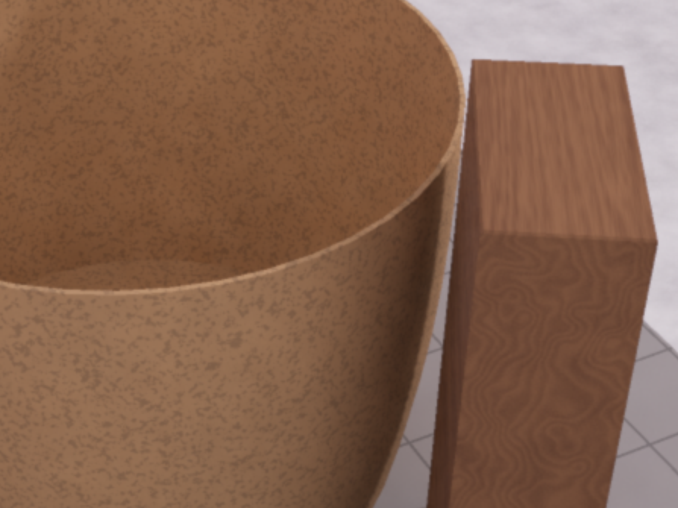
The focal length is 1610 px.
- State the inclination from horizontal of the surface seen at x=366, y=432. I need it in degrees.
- 84°
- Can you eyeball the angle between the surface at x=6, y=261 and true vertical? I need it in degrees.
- 11°
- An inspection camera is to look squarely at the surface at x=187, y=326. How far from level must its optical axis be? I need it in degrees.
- 0°
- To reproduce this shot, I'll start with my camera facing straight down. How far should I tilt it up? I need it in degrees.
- 52°
